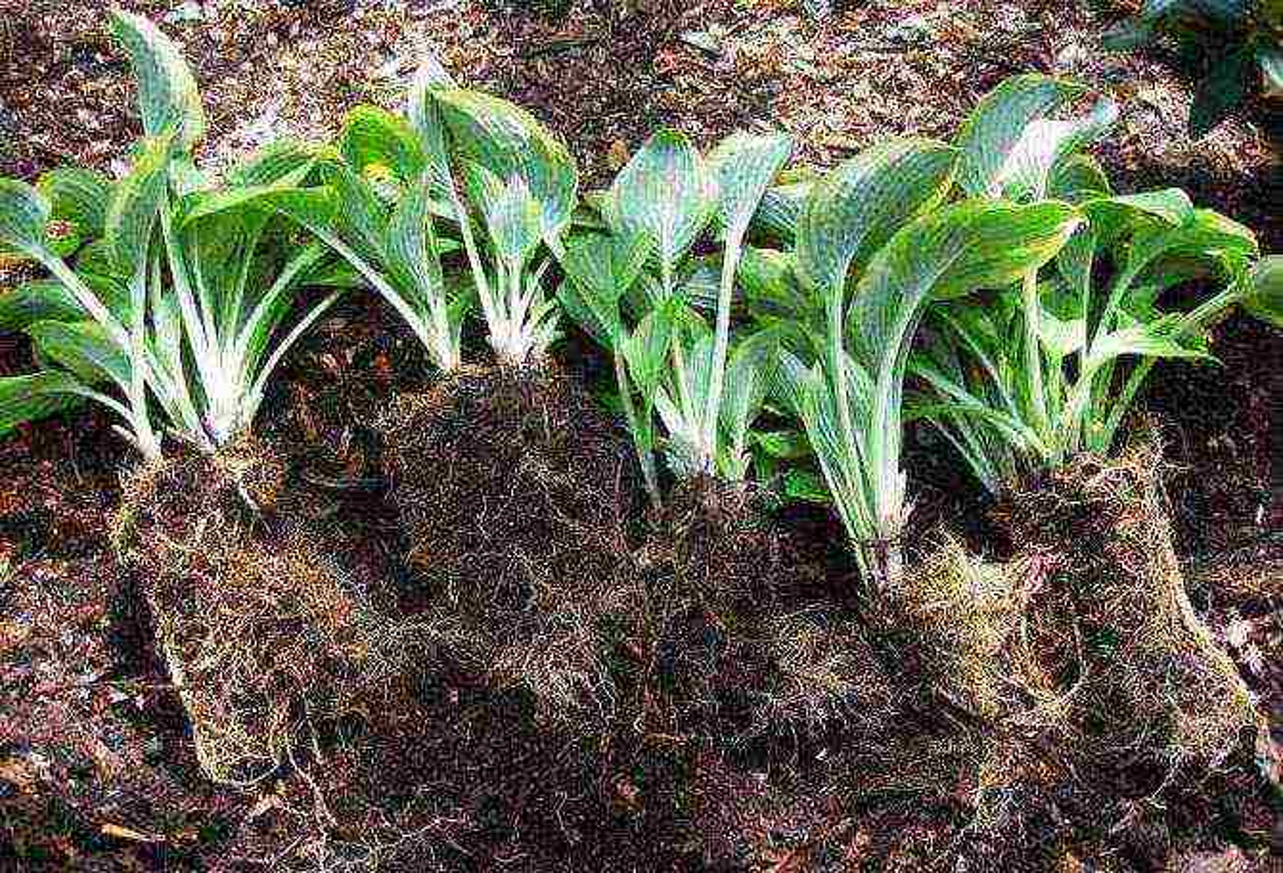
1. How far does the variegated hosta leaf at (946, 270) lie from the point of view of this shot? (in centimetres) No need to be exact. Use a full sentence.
The variegated hosta leaf at (946, 270) lies at roughly 126 cm from the camera.
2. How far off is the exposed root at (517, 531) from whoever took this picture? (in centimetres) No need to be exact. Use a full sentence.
The range from the camera to the exposed root at (517, 531) is 127 cm.
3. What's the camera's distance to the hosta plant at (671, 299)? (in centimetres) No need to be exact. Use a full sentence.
Relative to the camera, the hosta plant at (671, 299) sits at a depth of 128 cm.
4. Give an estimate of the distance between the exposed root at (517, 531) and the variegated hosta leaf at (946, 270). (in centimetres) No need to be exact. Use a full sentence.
The real-world distance between the exposed root at (517, 531) and the variegated hosta leaf at (946, 270) is approximately 34 cm.
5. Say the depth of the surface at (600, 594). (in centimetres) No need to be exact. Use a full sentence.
Seen from the camera, the surface at (600, 594) lies at a depth of 125 cm.
